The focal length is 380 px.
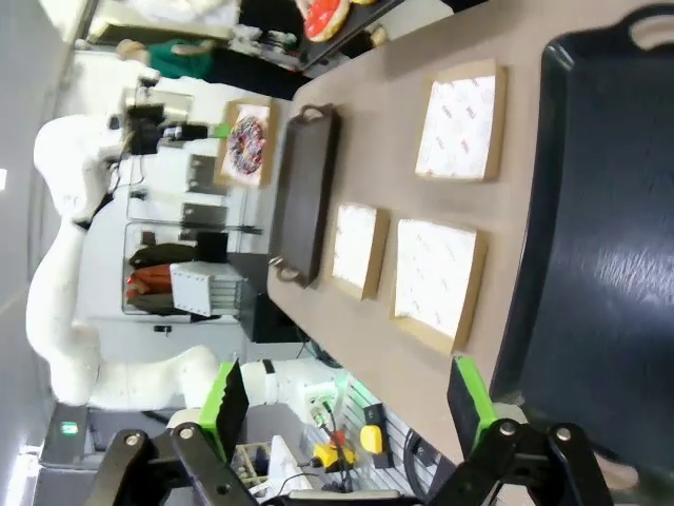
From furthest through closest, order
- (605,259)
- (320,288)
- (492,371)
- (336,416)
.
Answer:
(336,416) → (320,288) → (492,371) → (605,259)

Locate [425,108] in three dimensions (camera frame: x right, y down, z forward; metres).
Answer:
(0.127, -0.224, 0.514)

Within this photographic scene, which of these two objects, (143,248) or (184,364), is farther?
(143,248)

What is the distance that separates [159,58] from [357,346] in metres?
2.54

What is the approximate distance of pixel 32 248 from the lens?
3.12m

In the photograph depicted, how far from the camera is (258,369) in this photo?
924 millimetres

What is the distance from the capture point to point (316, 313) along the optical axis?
793mm

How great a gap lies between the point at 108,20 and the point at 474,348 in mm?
5202

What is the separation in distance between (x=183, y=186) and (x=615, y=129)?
4.46 meters

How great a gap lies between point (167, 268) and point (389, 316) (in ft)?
12.38

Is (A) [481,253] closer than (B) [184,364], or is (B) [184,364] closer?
(A) [481,253]

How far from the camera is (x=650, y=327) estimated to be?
23.6 cm

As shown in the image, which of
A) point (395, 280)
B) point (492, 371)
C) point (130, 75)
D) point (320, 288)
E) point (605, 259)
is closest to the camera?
point (605, 259)

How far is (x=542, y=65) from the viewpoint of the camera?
30.6 centimetres

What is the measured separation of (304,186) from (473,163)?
520 mm

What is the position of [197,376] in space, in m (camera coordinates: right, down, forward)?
(-0.331, 0.269, 0.827)

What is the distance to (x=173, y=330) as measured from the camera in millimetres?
4179

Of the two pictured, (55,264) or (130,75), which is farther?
(130,75)

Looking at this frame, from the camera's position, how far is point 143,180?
392.9cm

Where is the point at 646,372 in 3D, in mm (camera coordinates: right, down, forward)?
(255, 92, 233)

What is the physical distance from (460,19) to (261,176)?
1.228ft

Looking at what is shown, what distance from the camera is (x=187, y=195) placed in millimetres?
4185

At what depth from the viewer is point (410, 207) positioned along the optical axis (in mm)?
542
